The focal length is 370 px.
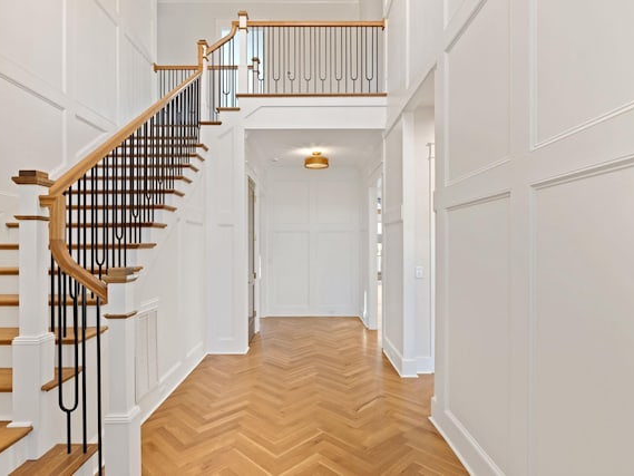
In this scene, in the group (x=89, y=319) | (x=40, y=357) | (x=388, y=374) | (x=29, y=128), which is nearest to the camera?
(x=40, y=357)

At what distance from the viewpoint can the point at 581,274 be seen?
1.32 meters

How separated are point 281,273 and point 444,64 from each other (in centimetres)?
505

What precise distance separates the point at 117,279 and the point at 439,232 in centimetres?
211

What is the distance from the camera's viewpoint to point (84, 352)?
184 centimetres

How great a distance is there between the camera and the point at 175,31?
6996 mm

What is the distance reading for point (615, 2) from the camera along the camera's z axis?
1.15 meters

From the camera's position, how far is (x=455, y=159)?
248 centimetres

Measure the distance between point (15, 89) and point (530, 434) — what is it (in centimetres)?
424

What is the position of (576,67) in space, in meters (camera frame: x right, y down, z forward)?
(0.90, -0.59, 1.32)

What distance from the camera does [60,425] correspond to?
75.7 inches

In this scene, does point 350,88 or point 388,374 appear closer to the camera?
point 388,374

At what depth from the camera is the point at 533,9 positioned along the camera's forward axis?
1559 mm

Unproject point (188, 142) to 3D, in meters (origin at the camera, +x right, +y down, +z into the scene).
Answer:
(-1.43, -1.07, 4.14)

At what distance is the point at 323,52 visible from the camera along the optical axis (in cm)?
722

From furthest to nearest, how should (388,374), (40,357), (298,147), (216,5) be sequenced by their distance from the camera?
(216,5) > (298,147) > (388,374) > (40,357)

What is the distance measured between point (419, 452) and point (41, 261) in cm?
250

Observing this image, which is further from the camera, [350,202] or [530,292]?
[350,202]

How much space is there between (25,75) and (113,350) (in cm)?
285

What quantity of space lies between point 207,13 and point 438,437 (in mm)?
7683

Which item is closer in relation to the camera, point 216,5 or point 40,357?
point 40,357

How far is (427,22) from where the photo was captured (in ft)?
9.70

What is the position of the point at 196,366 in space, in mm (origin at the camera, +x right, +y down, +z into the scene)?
(-1351, 1437, 4161)
